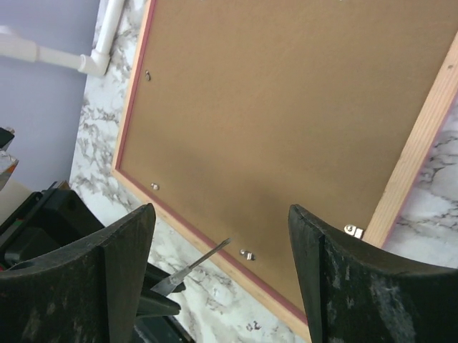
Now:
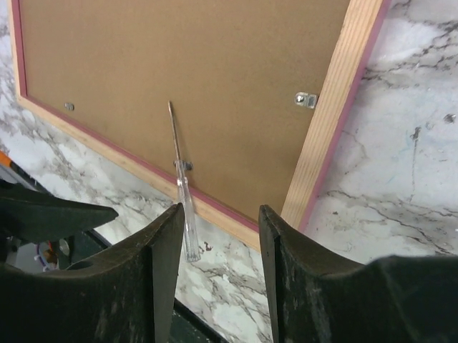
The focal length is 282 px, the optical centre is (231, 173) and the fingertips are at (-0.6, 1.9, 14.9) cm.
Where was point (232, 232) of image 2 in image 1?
[281, 318]
